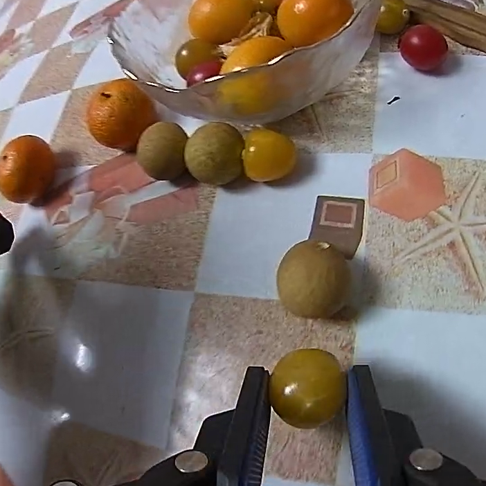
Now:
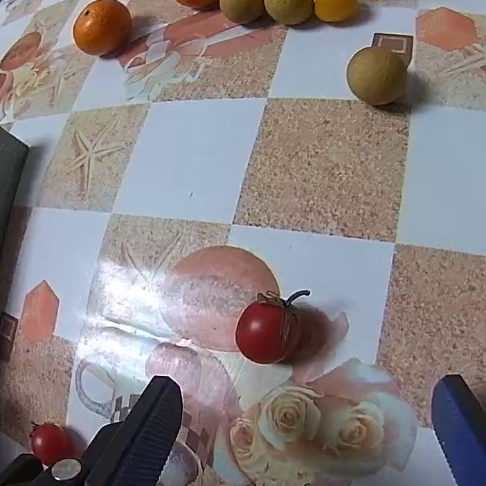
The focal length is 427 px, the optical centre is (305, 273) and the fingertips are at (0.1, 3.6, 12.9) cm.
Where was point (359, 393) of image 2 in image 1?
out of view
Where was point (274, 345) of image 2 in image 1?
out of view
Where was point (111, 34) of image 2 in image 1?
[32, 185]
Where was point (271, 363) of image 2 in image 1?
out of view
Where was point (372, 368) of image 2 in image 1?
out of view
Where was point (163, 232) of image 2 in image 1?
[100, 445]
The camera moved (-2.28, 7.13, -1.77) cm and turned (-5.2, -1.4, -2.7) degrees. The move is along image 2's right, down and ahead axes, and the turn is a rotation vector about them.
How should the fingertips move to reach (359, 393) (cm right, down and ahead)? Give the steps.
Match in image 1: out of view, so can't triangulate
Depth ≈ 14.4 cm
Right of the camera ≈ 1.9 cm
Down from the camera ≈ 4.2 cm
From the fingertips = (right, down, depth) - fingertips = (1.9, 4.2, 14.4) - (0.1, 3.6, 12.9) = (1.8, 0.6, 1.5) cm
Would the fingertips close on that exact spot? maybe
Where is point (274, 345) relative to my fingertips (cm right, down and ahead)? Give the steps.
Match in image 1: out of view, so can't triangulate
Depth ≈ 13.9 cm
Right of the camera = (x - centre x) · depth / focal length = (274 - 305) · 13.9 / 427 = -1.0 cm
Down from the camera = (y - centre y) · depth / focal length = (345 - 273) · 13.9 / 427 = 2.3 cm
From the fingertips = (right, down, depth) - fingertips = (-1.0, 2.3, 13.9) - (0.1, 3.6, 12.9) = (-1.1, -1.3, 1.0) cm
Would the fingertips close on that exact spot? maybe
